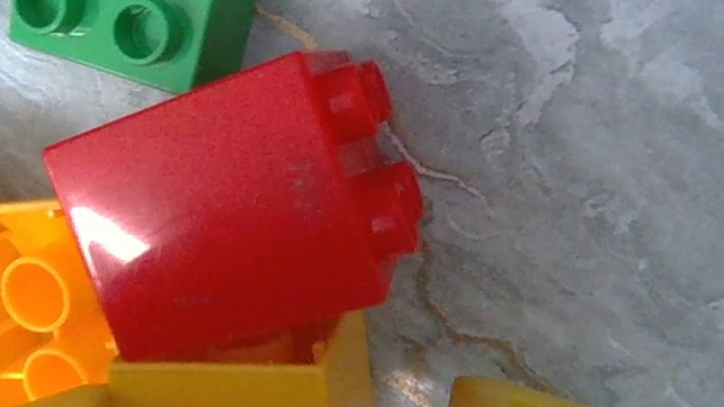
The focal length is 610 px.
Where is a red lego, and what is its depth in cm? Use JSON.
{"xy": [238, 210], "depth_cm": 7.5}
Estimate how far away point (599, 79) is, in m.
0.090
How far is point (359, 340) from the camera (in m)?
0.101
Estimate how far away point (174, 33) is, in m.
0.084
